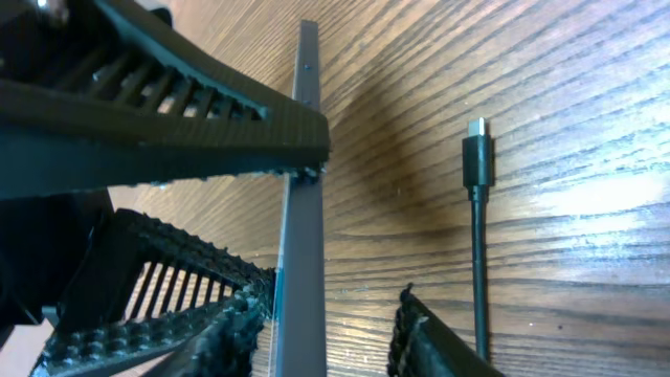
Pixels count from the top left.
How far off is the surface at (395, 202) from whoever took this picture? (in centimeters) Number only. 16.7
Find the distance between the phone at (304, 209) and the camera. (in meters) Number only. 0.071
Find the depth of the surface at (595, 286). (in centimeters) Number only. 10.8
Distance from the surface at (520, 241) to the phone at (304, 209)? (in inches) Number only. 3.7
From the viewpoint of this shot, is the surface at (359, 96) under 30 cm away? yes
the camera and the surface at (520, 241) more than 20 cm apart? no
